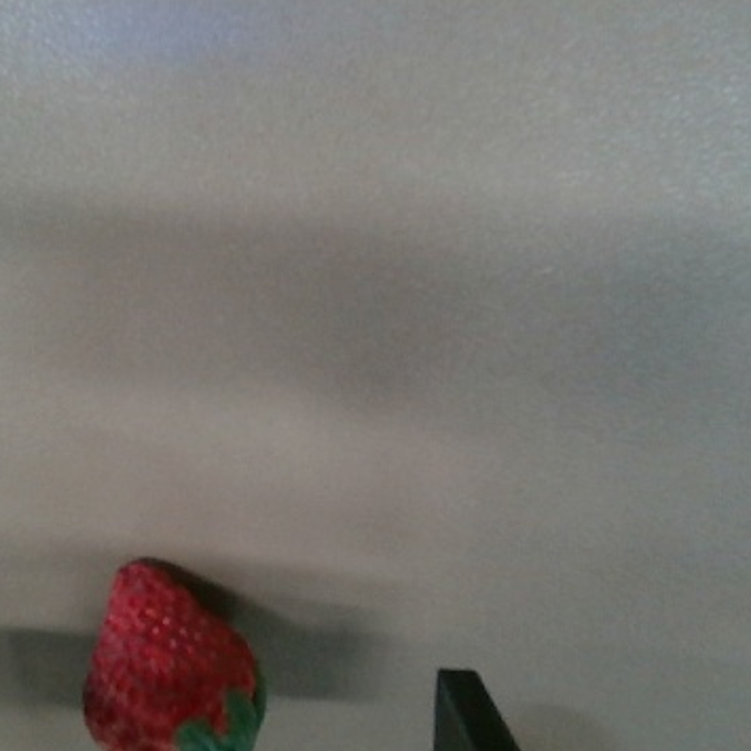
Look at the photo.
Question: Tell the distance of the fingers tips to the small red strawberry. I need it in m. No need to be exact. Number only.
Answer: 0.03

